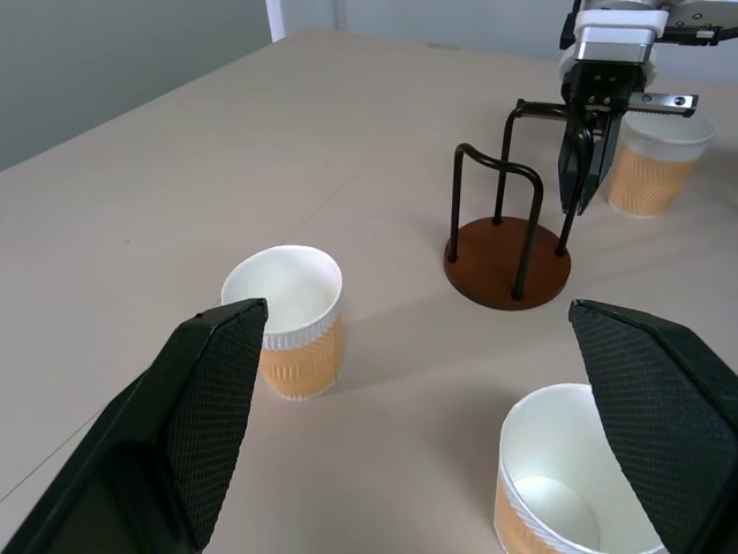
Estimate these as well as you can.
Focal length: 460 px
Query: 4 centimetres — is the spot at pixel column 649, row 486 closer than that to the camera?
[A] No [B] Yes
Result: A
Query: How far away from the viewer does the spot at pixel column 709, row 502 sit?
[A] 6.2 centimetres [B] 8.8 centimetres
Result: A
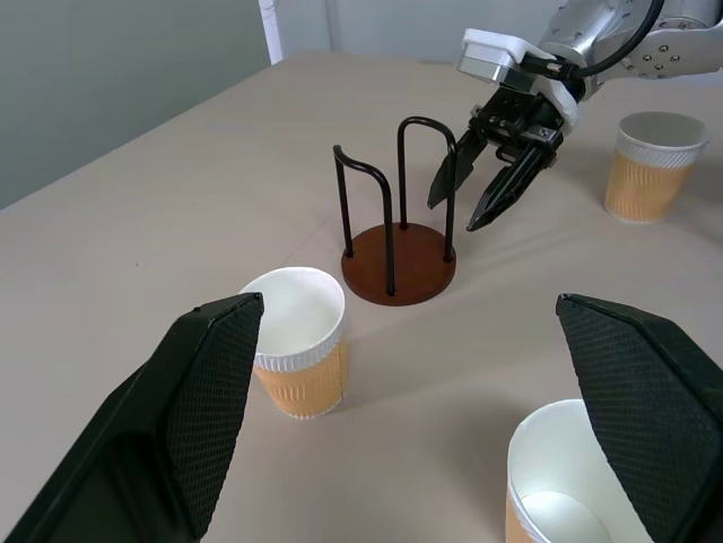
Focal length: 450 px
Query: 5 centimetres — is the spot at pixel column 667, row 325 closer than that to the camera?
[A] Yes [B] No
Result: B
Query: How far away from the viewer does the spot at pixel column 156, row 250 sit?
[A] 47.2 centimetres [B] 21.8 centimetres
Result: A
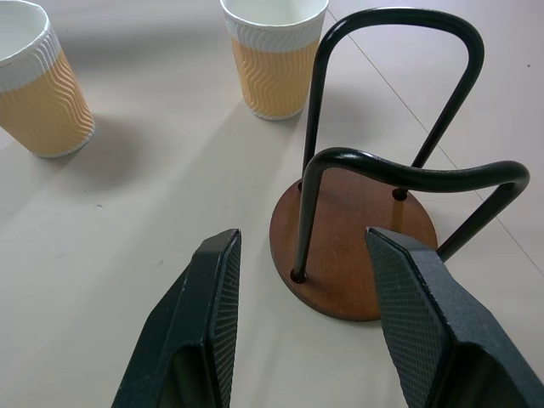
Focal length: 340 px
Query: 18 centimetres — is the spot at pixel column 518, row 176 closer than that to the camera?
[A] No [B] Yes
Result: B
Query: How far away from the viewer does the spot at pixel column 326, row 154 sit?
[A] 5.5 centimetres [B] 20.2 centimetres [C] 38.5 centimetres [D] 10.5 centimetres
Result: D
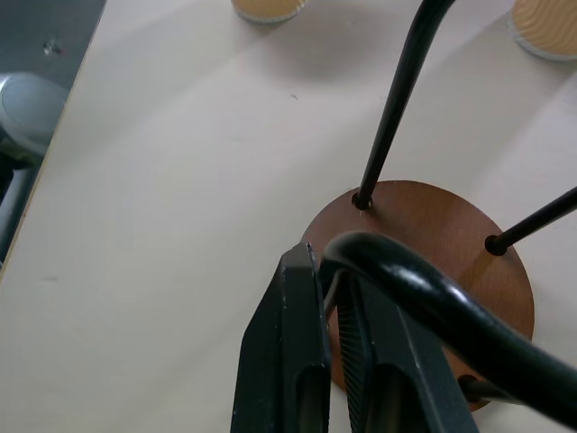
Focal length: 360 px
Query: 40 centimetres — is the spot at pixel column 378, row 214 closer than that to the camera?
[A] No [B] Yes
Result: B
Query: How far away from the viewer does the spot at pixel column 355, row 25 sit?
[A] 45.6 centimetres [B] 184.1 centimetres [C] 22.7 centimetres [D] 91.7 centimetres
Result: C
